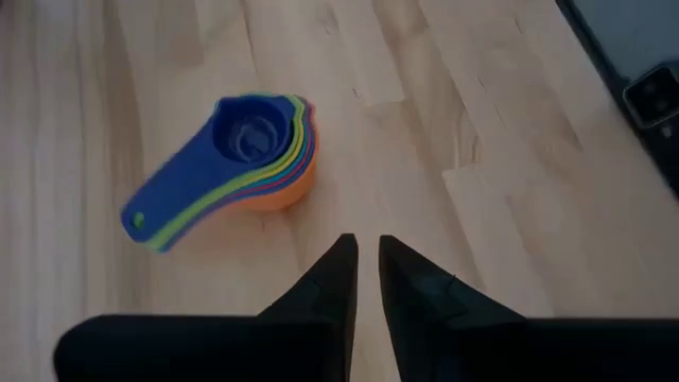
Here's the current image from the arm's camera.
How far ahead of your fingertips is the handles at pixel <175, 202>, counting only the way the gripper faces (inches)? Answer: 4.1 inches
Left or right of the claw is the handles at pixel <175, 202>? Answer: Left
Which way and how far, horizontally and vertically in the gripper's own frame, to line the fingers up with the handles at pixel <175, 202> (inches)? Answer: Left: 4.5 inches and down: 0.9 inches
